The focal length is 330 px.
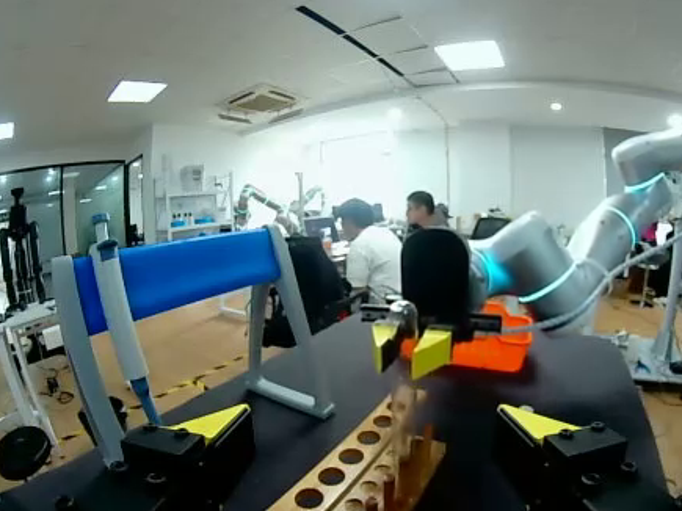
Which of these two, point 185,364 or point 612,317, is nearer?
point 185,364

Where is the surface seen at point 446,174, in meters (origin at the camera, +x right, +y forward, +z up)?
(1.694, 5.180, 1.356)

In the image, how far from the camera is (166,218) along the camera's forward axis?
4.245 m

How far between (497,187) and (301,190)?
3187mm

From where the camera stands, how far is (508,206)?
4690mm

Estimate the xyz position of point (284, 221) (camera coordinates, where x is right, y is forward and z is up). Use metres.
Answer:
(-0.510, 2.978, 0.308)

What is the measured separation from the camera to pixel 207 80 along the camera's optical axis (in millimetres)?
3150

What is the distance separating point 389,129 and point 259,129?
218.5 cm

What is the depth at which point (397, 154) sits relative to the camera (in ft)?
18.284

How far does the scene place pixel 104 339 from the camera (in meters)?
2.731

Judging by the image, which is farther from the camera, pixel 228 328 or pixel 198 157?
pixel 198 157

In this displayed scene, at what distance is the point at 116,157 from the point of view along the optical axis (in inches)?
181.88

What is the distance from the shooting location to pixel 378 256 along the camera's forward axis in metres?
1.879

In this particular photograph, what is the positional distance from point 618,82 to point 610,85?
0.375 feet

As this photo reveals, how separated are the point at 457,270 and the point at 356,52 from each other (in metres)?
3.226

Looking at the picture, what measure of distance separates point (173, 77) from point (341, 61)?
178.3 centimetres

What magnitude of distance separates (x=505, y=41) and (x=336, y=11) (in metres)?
1.505

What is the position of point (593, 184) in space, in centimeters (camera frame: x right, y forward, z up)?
(379.6, 394.9, 121.7)

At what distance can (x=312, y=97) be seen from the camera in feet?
13.513

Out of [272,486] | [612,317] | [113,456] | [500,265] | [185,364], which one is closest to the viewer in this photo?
[113,456]

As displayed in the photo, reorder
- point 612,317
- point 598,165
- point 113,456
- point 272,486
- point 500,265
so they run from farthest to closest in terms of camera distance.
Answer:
point 598,165, point 612,317, point 500,265, point 272,486, point 113,456

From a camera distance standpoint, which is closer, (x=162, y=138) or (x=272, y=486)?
(x=272, y=486)

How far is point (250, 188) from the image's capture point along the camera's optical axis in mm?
2851
